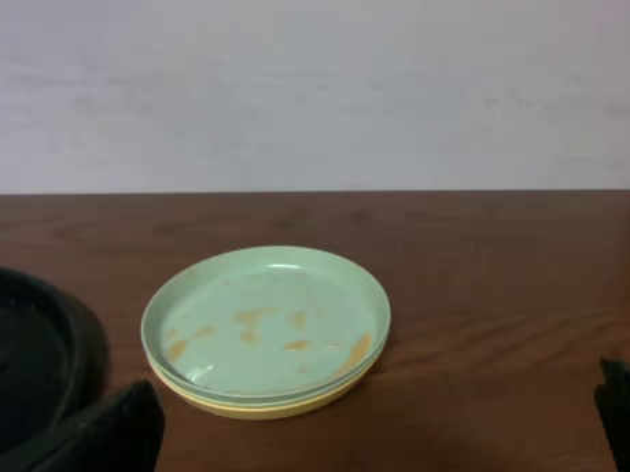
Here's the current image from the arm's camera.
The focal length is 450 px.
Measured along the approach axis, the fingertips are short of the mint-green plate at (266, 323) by 22.4 cm.
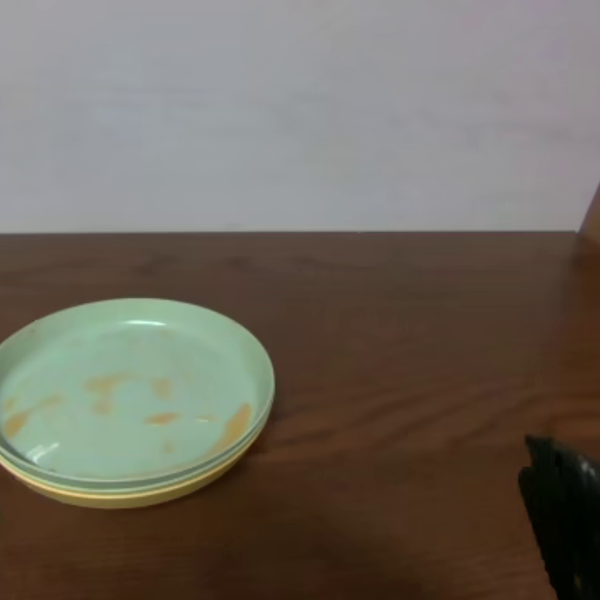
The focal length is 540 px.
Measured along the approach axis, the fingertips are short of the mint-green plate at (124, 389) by 22.6 cm.
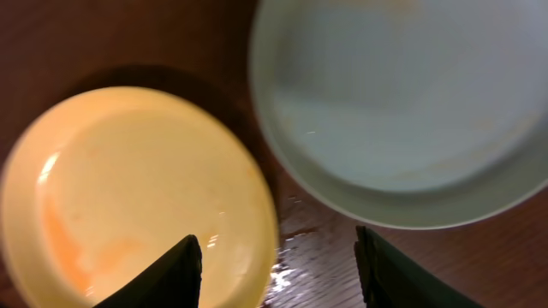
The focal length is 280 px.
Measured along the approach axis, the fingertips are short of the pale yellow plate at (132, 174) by 9.3 cm.
